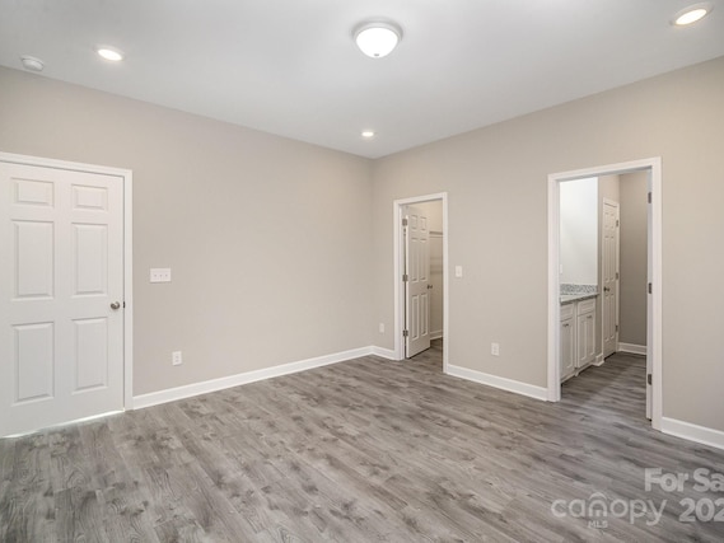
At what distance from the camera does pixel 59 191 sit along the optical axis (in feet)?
9.70

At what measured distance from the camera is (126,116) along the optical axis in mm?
3234

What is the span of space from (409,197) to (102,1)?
3.42 meters

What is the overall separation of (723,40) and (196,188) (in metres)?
4.29

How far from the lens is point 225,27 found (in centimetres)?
224

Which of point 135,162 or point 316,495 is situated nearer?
point 316,495

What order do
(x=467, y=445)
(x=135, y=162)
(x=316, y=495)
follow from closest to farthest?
(x=316, y=495) < (x=467, y=445) < (x=135, y=162)

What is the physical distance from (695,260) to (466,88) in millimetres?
2195

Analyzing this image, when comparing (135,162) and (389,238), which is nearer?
(135,162)

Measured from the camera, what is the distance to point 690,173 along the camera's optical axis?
2.61m

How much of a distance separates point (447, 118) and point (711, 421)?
3.33 metres

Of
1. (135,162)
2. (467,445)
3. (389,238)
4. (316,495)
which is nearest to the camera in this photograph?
(316,495)

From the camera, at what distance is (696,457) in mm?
2388

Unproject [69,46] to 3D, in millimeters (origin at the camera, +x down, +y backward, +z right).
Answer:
(-1530, -2470, -1982)

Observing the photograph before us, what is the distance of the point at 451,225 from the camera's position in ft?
13.8

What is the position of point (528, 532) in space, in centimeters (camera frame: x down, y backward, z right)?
(129, -175, 83)

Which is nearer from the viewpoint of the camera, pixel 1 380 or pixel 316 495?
pixel 316 495

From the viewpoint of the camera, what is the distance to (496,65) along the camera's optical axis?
2.63m

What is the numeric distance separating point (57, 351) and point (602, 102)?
197 inches

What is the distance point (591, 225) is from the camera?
15.6ft

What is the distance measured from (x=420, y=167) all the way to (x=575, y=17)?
251 cm

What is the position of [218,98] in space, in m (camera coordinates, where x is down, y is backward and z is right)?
(-1.55, -3.23, -1.28)

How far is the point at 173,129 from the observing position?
11.4 ft
